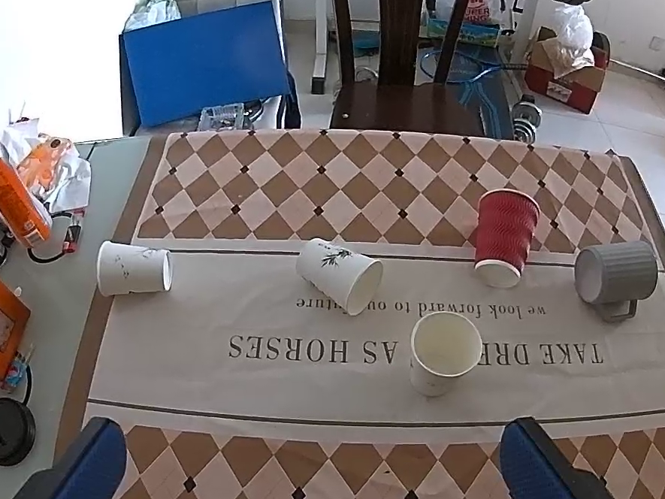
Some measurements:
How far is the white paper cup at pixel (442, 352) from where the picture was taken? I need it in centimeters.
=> Approximately 50.2 cm.
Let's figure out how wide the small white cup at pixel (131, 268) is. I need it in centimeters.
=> About 6.3 cm, judging by the image.
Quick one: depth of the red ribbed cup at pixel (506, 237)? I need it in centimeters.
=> About 56.3 cm from the camera.
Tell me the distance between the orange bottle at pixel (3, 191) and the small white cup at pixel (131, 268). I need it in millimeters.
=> The distance is about 246 mm.
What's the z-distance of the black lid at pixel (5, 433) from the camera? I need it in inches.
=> 19.2 in or so.
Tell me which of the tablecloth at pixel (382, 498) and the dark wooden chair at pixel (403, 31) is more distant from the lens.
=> The dark wooden chair is further away.
